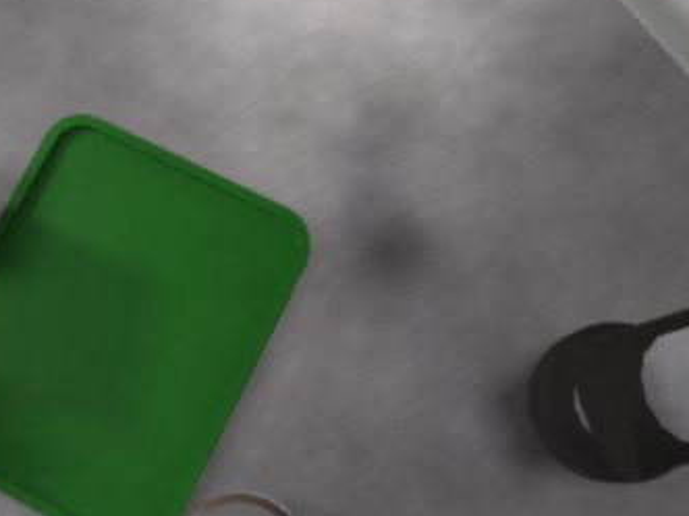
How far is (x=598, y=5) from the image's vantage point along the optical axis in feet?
2.370

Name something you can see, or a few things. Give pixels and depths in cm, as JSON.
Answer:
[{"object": "tray", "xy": [106, 334], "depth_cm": 66.2}]

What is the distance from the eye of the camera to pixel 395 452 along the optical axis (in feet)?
2.171

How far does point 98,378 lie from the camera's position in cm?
65.6

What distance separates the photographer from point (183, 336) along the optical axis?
0.664 m

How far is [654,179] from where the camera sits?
70.2cm
